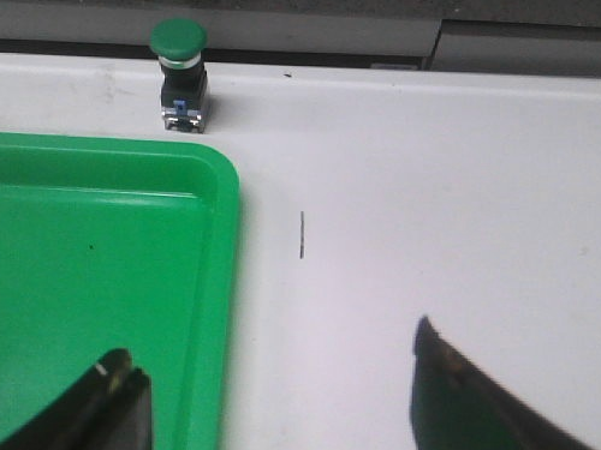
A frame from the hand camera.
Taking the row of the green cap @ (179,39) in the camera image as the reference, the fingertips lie below it.
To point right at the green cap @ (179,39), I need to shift 62 mm left and 49 mm up.
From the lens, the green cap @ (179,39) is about 389 mm away.
